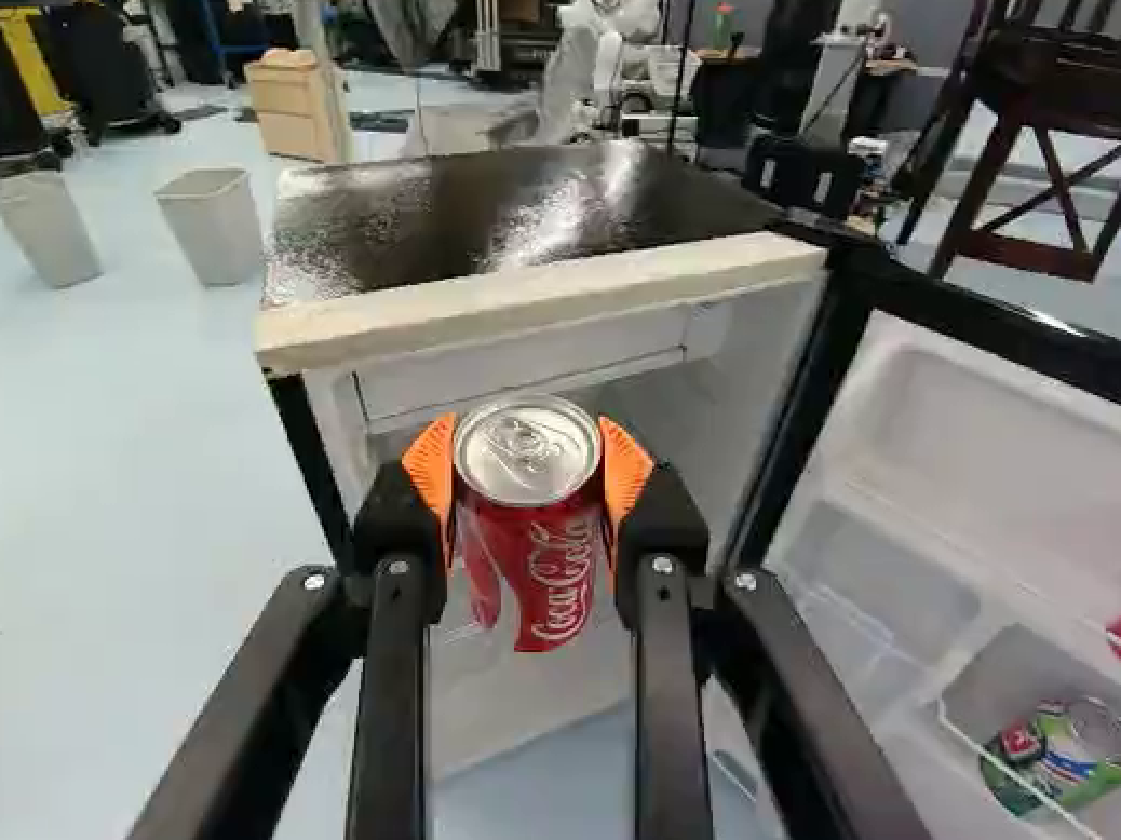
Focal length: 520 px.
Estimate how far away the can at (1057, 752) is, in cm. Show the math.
True size ≈ 7.2 cm
Endpoints: (1037, 712), (1085, 804)
Size in the image = √((1085 − 1037)² + (804 − 712)²) = 104 px
Distance = focal length × true size / size in the image = 520 × 7.2 / 104 = 36.0 cm
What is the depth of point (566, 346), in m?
0.476
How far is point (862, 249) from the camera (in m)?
0.406
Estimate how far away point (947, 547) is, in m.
0.388
